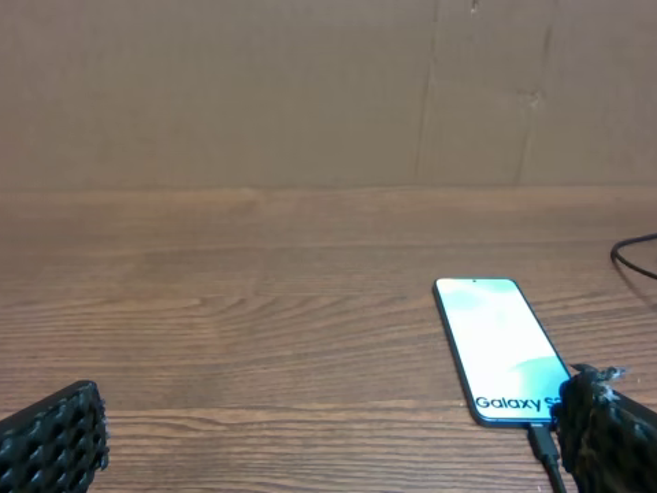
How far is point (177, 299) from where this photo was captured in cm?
39.6

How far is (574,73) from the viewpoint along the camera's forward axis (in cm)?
56.9

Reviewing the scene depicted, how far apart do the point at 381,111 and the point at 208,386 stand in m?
0.413

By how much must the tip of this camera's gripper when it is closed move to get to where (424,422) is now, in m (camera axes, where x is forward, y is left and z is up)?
(0.192, -0.065, -0.080)

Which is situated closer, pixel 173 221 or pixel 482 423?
pixel 482 423

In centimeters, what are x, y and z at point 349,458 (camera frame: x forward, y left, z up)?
(26.4, -1.2, -12.6)

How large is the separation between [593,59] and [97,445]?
0.667 metres

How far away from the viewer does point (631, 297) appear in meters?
0.405

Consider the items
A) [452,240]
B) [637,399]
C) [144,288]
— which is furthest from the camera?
[452,240]

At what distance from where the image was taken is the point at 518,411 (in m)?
0.287

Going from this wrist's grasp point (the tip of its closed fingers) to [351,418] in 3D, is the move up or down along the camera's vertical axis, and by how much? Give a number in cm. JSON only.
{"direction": "down", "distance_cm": 7.8}

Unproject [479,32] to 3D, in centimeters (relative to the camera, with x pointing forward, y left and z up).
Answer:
(54.1, -18.3, 26.0)

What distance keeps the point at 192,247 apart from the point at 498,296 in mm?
310

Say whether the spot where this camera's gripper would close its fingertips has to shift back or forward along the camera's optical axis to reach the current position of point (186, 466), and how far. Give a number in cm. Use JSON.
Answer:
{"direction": "forward", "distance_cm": 16.3}

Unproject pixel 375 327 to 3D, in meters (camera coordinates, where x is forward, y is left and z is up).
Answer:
(0.366, -0.038, -0.067)

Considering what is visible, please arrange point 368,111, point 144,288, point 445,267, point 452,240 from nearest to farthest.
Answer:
point 144,288, point 445,267, point 452,240, point 368,111

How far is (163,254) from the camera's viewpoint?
46.1cm

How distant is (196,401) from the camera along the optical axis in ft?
0.979

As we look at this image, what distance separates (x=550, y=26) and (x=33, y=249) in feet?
2.133

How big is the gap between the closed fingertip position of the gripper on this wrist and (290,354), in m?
0.251

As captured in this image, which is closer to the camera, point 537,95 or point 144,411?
point 144,411

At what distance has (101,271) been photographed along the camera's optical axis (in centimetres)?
43.2

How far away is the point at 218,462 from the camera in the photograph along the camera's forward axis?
261 millimetres

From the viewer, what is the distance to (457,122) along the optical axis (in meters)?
0.592

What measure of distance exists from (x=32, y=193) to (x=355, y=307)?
0.492 m

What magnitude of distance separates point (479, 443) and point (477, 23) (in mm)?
477

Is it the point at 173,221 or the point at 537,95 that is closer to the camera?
the point at 173,221
